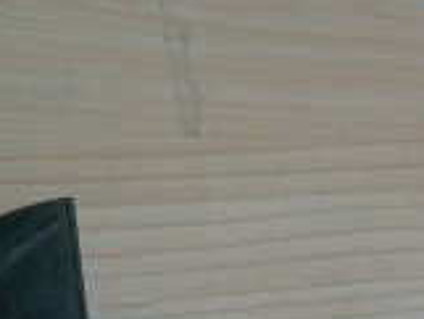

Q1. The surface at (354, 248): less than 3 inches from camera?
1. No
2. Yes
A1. 1

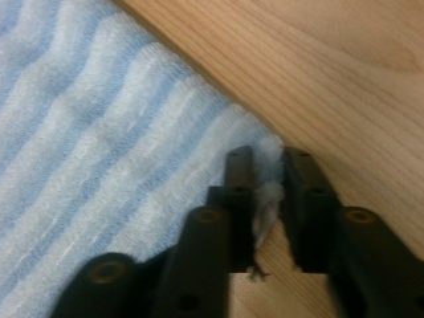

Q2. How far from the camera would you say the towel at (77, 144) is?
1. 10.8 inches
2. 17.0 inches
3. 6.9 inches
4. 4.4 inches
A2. 4

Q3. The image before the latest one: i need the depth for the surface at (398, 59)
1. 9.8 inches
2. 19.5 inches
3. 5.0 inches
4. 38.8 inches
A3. 1

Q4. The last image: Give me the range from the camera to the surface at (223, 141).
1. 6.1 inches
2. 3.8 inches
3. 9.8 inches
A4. 2

